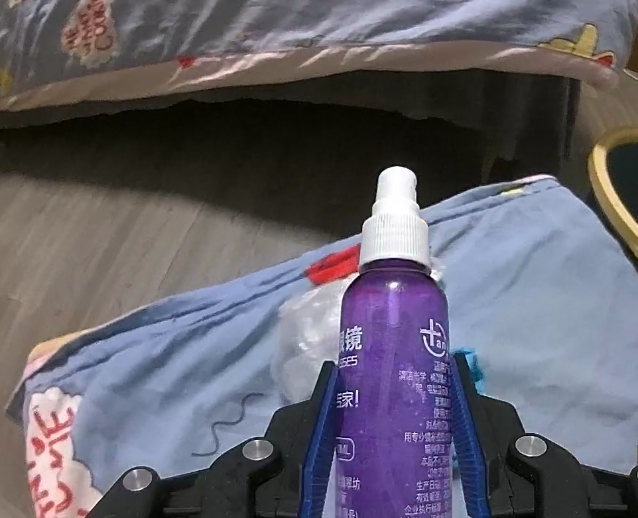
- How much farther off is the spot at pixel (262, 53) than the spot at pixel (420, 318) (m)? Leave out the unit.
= 0.388
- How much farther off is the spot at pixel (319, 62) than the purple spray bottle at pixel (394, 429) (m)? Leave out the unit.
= 0.376
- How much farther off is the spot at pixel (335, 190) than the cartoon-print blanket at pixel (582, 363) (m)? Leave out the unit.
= 0.449
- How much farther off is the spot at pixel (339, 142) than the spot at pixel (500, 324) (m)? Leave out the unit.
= 0.494
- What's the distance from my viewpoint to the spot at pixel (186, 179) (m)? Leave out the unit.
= 0.733
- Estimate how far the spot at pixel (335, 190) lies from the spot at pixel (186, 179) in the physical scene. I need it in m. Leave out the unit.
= 0.286
